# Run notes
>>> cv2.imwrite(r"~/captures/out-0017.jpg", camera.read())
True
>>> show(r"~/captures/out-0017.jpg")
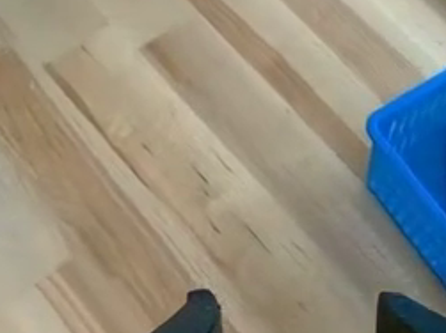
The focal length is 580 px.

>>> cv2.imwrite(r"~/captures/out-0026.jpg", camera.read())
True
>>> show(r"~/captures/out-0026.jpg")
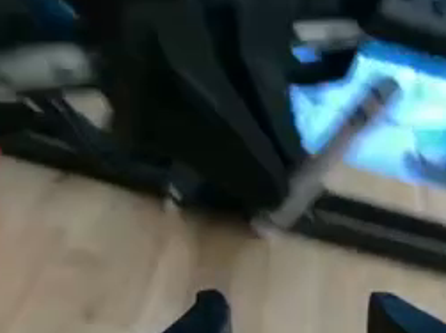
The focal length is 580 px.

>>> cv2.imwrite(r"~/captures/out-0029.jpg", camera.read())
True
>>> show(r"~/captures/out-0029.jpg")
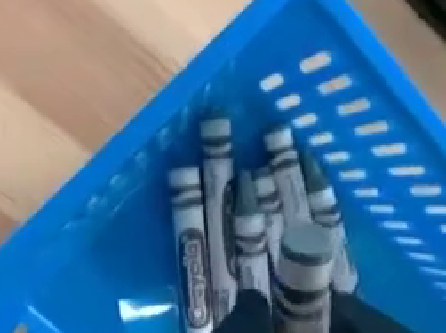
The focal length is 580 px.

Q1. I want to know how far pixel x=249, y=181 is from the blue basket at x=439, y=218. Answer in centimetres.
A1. 5.3

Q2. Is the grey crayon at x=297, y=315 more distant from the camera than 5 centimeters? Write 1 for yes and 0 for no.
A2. 1

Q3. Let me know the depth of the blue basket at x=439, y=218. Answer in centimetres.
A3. 14.8

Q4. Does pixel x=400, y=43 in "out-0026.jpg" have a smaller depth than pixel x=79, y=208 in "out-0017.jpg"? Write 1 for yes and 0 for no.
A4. 0

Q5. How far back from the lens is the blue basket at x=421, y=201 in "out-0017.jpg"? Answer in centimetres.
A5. 24.7

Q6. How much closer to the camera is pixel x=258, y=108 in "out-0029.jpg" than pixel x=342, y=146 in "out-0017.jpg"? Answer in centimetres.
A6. 14.6

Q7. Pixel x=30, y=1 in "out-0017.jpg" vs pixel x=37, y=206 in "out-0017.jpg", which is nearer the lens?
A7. pixel x=37, y=206 in "out-0017.jpg"

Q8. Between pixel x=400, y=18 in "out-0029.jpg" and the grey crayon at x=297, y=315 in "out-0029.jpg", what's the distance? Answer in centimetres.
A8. 12.2

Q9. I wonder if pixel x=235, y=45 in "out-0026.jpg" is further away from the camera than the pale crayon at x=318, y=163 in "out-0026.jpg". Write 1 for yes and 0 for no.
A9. 1

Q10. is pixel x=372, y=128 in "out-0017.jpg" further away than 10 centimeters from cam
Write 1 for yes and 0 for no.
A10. 1

